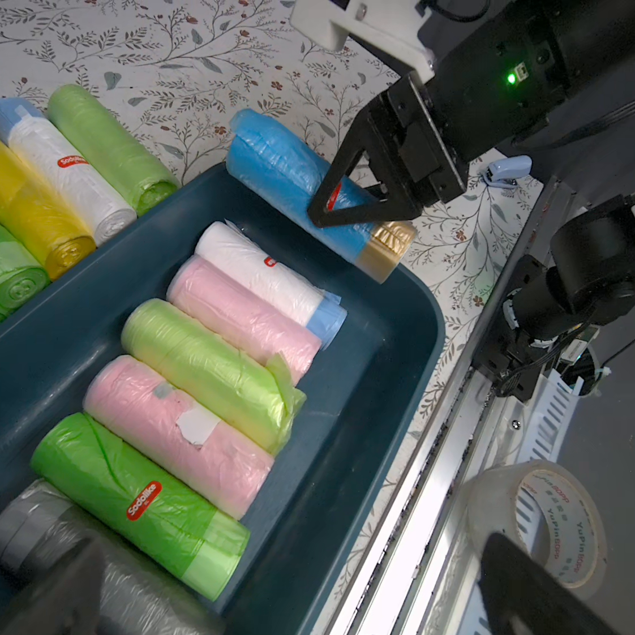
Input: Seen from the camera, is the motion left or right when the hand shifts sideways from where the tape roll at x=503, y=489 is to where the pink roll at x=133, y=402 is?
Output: Left.
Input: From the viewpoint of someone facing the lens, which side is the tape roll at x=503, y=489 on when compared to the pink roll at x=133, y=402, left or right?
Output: Left.
